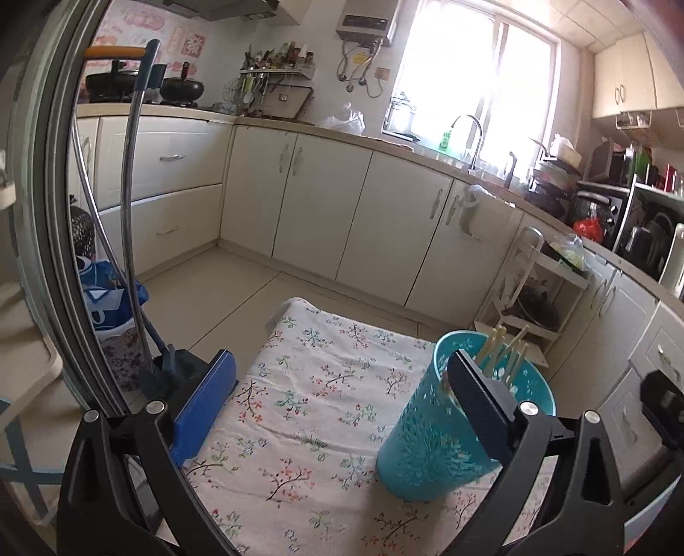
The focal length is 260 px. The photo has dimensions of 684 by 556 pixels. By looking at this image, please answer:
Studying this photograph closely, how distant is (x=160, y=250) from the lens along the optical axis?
3.326 feet

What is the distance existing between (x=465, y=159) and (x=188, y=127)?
5.081ft

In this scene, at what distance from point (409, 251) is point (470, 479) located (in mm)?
1089

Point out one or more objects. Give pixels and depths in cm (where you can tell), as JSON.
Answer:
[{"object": "blue bag", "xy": [111, 294]}, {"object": "teal perforated cup", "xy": [423, 435], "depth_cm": 17.0}, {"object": "floral tablecloth", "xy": [308, 385], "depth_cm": 31.6}]

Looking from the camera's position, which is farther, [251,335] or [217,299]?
[217,299]

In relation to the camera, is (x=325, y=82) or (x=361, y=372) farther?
(x=325, y=82)

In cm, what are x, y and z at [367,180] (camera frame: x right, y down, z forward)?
(12.2, -43.1, 110.9)

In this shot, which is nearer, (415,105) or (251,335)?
(251,335)

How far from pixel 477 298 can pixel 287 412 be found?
1156 millimetres

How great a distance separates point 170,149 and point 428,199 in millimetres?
1132

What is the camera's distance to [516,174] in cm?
136.5

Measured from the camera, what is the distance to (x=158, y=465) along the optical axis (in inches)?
1.61

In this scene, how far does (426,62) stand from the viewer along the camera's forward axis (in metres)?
1.227

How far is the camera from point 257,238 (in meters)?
1.377

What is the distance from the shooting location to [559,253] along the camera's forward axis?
790 millimetres

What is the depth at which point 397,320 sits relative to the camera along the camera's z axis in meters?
1.300

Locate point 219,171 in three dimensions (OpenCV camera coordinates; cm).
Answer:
(-64.2, -56.7, 122.0)

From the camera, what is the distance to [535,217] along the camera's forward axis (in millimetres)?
939
